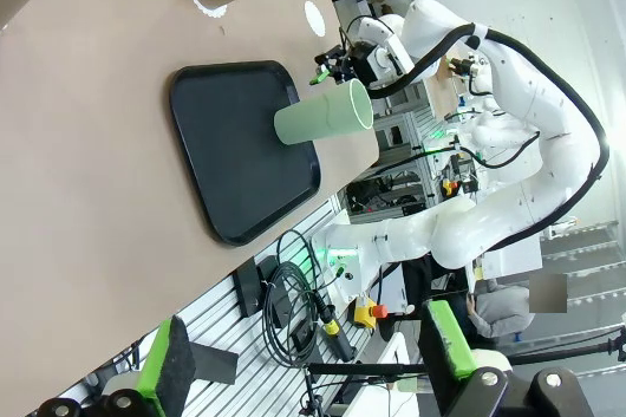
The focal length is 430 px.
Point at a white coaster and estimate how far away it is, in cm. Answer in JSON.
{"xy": [216, 13], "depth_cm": 67.3}
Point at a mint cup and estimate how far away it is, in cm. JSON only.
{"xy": [338, 111], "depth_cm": 68.1}
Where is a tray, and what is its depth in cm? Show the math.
Pixel: (253, 178)
Opposite edges: (221, 63), (272, 223)
Size in pixels = √((272 − 221)² + (223 − 63)²) = 168 px
Real size ≈ 26.6 cm
Distance = focal length × real size / size in pixels = 430 × 26.6 / 168 = 68.1 cm
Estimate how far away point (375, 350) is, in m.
1.199
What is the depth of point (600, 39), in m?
3.356
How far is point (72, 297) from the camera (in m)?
0.387
